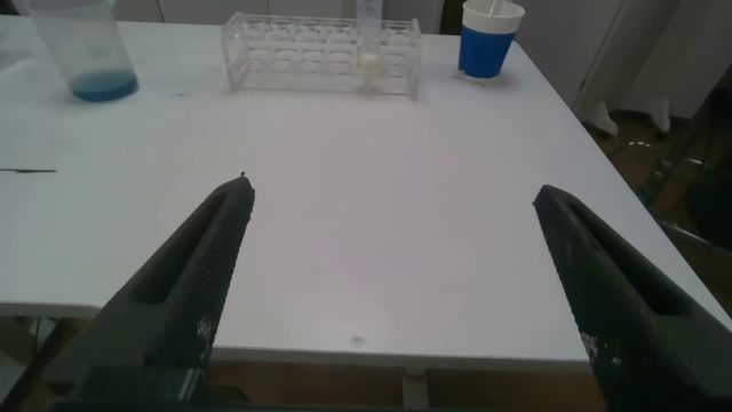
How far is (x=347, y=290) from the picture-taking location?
26.7 cm

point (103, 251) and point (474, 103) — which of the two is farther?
point (474, 103)

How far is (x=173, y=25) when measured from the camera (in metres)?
0.63

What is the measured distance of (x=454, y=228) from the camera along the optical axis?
12.40 inches

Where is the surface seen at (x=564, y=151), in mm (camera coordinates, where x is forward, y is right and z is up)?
(402, 219, 63)

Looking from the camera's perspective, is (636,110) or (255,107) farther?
(636,110)

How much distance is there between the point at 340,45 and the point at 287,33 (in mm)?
67

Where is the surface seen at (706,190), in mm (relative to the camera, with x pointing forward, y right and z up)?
(1262, 1179, 66)

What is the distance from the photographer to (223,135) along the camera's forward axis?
40.3 centimetres

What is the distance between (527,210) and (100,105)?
1.610ft

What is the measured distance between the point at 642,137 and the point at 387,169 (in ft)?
6.07

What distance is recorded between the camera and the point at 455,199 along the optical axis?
340mm

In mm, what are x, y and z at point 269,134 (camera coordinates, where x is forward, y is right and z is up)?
(405, -102, 82)

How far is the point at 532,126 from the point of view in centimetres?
43.7

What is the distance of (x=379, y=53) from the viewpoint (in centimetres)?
45.4

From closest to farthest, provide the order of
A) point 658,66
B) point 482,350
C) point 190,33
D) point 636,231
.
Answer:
point 482,350
point 636,231
point 190,33
point 658,66

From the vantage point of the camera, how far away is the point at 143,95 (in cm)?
45.9

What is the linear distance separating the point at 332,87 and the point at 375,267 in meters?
0.29

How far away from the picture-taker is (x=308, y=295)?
263 millimetres

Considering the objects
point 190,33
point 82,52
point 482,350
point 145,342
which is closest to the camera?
point 145,342

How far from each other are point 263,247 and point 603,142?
1819 mm

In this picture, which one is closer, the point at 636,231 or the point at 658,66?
the point at 636,231

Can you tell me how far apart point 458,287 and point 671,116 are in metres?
2.12
